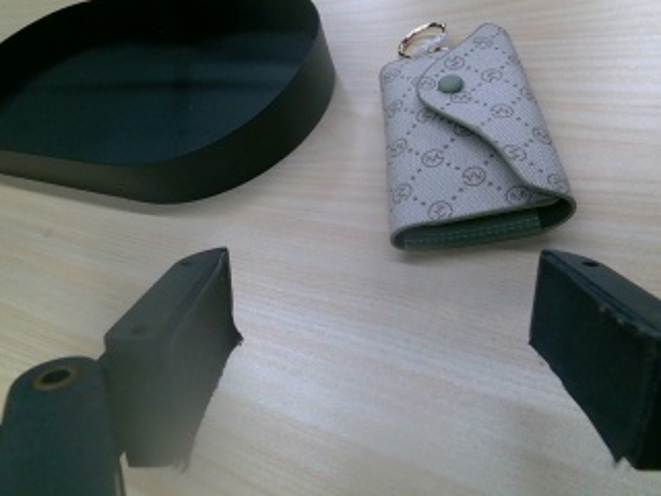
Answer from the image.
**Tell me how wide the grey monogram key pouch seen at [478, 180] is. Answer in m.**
0.062 m

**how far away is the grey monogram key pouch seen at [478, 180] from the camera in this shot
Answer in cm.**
16.3 cm

